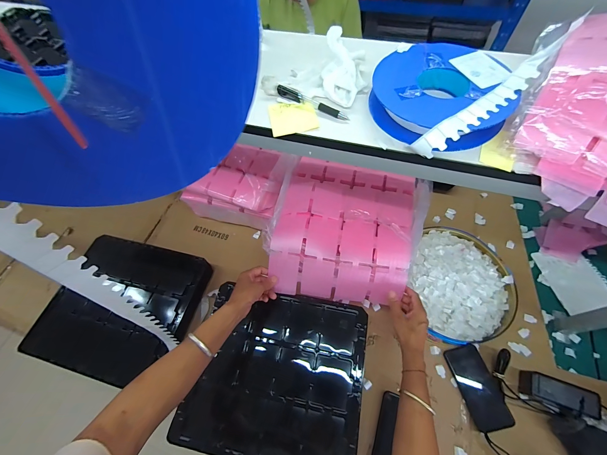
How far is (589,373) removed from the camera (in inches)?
24.92

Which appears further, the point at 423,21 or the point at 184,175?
the point at 423,21

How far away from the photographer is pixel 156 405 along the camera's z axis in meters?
0.38

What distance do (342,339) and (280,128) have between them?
485 millimetres

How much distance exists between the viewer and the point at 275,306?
30.64 inches

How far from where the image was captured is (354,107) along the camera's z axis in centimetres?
44.9

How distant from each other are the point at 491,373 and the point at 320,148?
2.349 feet

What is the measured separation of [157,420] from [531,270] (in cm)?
94.5

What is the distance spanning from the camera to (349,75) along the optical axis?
0.43 meters

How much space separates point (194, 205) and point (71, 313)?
1.382ft

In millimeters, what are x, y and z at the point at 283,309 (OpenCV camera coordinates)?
(-59, 237, 774)

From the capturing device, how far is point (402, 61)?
0.43 meters

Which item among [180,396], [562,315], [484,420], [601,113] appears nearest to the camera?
[601,113]

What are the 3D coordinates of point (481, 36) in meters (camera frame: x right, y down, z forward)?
(1.192, -1.279, 1.786)

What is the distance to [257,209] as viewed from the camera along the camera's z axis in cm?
71.8

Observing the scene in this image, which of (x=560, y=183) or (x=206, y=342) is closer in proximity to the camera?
(x=560, y=183)

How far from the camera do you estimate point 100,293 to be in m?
0.31

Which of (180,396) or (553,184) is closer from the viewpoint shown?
(553,184)

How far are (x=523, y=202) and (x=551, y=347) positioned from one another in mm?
451

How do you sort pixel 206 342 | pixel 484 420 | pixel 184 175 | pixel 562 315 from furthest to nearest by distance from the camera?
pixel 562 315, pixel 484 420, pixel 206 342, pixel 184 175

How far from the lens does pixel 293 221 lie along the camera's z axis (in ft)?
2.10

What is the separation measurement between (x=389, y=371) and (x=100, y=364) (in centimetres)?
70.4

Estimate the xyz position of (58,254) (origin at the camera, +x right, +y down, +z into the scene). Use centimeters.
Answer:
(-22.2, 2.4, 24.3)
